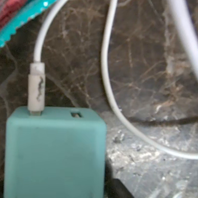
Depth to pixel (26, 65), please. (in cm) Answer: 8.0
Which one is more distant from the lens: pixel (120, 148) or pixel (51, 30)? Answer: pixel (120, 148)
Need the farther of pixel (66, 120) and pixel (140, 139) from the camera. Answer: pixel (140, 139)
